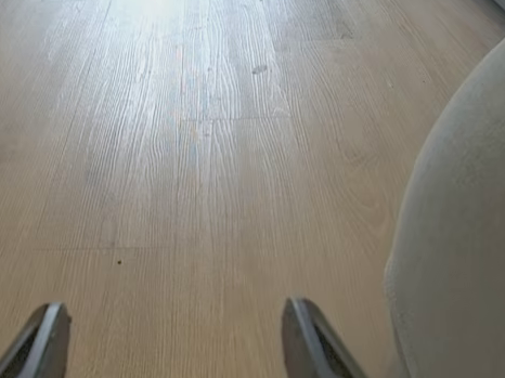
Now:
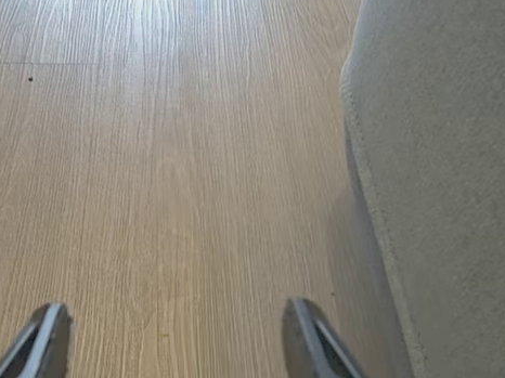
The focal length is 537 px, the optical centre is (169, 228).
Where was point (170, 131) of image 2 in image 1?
[239, 306]
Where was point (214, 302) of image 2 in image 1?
out of view
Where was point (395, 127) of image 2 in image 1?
[427, 335]
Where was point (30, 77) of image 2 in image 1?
[119, 259]
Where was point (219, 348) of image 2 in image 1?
out of view
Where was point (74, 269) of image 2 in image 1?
out of view
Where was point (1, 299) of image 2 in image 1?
out of view
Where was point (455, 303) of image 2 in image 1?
out of view
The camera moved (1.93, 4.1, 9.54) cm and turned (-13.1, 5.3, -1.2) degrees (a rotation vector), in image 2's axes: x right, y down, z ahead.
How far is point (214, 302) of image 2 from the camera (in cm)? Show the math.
In image 1: out of view, so can't triangulate
Estimated depth ≈ 39.2 cm
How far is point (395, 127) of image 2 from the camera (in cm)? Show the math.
In image 1: (427, 335)
Lens distortion: small
Without the rotation = (427, 335) rotated by (13.1, -5.3, 1.2) degrees = (363, 214)
Parallax in y = 214 - 127 = 87 px
Pixels from centre = 214 - 228 = -14 px
Depth = (focal length · move down - pixels from centre · move ahead) / parallax = (537 · 4.1 - (-14) · 9.54) / 87 = (2201.7 - (-133.56)) / 87 = 2335.26 / 87 = 26.8 cm
